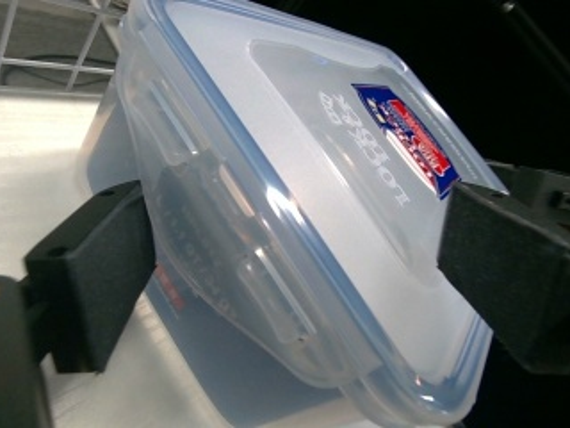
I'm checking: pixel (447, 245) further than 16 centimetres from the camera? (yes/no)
no
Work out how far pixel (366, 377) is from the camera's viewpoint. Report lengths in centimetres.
Somewhere near 10.1 centimetres.
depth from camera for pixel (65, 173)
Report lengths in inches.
About 12.6 inches from the camera.
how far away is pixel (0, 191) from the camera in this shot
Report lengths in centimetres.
The depth is 28.0 centimetres.
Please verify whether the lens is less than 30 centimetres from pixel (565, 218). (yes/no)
yes
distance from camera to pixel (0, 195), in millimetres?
Its depth is about 279 millimetres.
